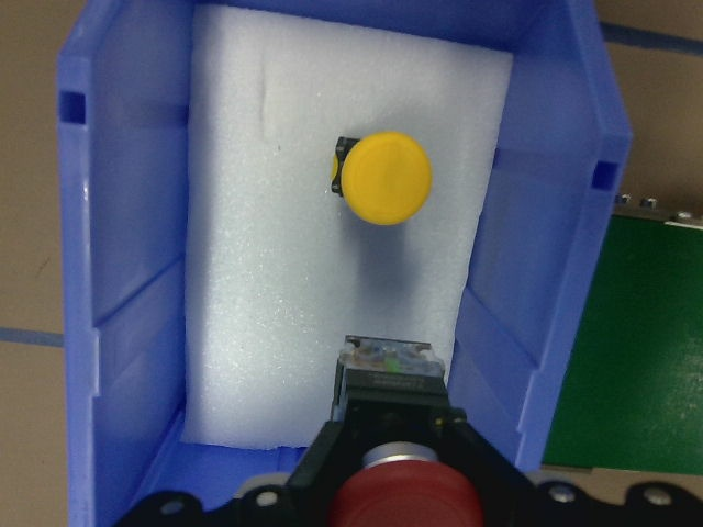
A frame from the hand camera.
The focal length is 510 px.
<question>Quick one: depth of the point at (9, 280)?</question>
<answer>Roughly 32.7 cm.</answer>
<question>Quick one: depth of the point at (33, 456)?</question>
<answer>Roughly 36.3 cm.</answer>
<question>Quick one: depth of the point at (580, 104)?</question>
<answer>Roughly 20.2 cm.</answer>
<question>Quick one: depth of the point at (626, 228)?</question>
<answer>Roughly 27.5 cm.</answer>
